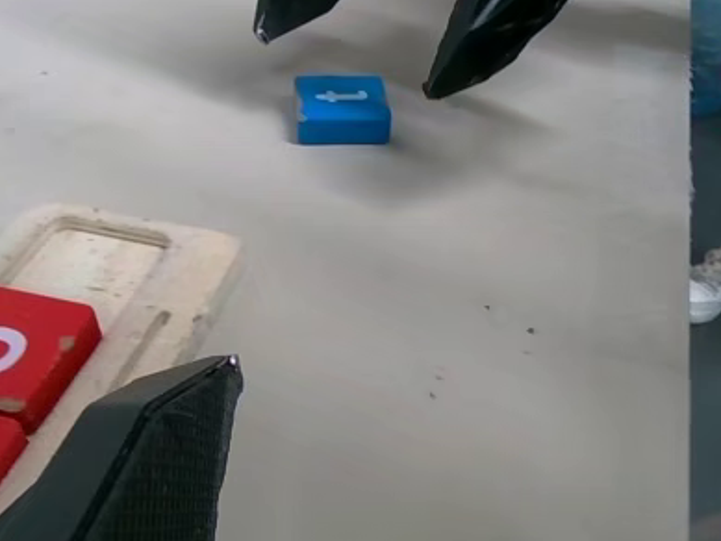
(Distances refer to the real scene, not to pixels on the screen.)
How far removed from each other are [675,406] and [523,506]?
50mm

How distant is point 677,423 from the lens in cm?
16.0

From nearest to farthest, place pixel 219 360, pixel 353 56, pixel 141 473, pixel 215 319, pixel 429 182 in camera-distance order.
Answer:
pixel 141 473 < pixel 219 360 < pixel 215 319 < pixel 429 182 < pixel 353 56

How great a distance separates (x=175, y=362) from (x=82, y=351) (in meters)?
0.020

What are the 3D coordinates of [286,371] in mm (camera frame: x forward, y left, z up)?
(169, 17, -23)

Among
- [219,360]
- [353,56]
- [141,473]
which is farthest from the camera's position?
[353,56]

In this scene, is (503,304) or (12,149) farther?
(12,149)

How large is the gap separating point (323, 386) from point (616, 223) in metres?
0.111

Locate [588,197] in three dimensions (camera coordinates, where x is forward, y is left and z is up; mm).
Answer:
(230, -73, 23)

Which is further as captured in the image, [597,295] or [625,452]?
[597,295]

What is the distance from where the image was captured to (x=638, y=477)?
148 mm

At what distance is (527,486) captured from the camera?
0.145m

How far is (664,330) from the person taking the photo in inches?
7.26

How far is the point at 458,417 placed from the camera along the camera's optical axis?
0.159m

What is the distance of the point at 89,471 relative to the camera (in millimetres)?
68

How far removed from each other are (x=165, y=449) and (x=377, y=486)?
7.6cm

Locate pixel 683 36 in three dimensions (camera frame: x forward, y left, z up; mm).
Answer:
(334, -150, 109)

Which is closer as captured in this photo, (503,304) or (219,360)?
(219,360)

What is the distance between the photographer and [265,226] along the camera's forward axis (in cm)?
20.9

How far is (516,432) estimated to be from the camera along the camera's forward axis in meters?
0.156

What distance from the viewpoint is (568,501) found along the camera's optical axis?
14.3cm

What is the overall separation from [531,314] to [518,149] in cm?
8.2

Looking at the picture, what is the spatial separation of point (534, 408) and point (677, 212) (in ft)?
0.338
